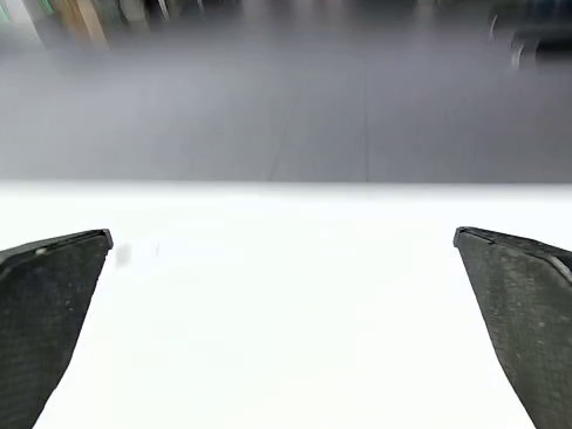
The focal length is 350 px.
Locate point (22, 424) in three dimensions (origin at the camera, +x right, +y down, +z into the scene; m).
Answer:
(-0.049, 0.039, 0.064)

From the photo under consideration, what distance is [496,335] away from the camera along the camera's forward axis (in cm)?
8.2

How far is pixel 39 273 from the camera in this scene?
0.230 feet

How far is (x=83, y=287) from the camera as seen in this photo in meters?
0.085

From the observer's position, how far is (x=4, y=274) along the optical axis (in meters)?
0.062

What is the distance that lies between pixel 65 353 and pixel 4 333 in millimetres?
19

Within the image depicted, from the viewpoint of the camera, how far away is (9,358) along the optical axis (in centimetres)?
6.2

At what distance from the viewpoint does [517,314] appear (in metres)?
0.075

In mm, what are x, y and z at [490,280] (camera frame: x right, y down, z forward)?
(47, 15, 84)

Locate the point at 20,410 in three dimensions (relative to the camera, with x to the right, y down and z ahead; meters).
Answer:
(-0.049, 0.036, 0.064)

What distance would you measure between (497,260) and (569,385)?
0.088 ft

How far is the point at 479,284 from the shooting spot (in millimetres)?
88

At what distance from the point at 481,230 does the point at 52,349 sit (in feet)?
0.340

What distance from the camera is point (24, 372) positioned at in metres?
0.065

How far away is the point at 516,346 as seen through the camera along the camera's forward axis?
7.6 cm
